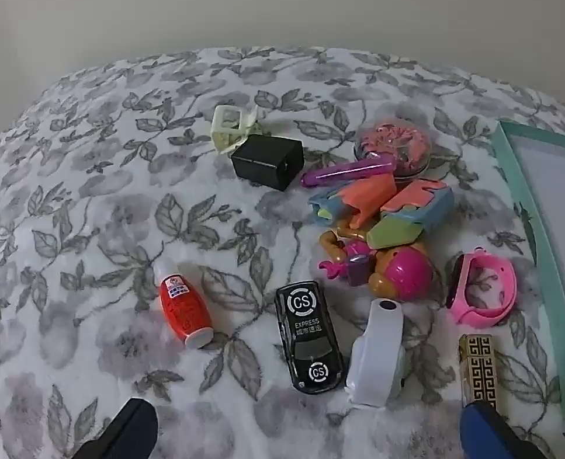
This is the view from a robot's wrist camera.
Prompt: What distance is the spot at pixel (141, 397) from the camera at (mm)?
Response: 209 mm

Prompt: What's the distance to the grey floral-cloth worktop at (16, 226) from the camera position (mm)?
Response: 343 mm

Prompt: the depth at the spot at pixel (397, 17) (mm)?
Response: 448 mm

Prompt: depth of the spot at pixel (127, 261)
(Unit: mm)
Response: 283 mm

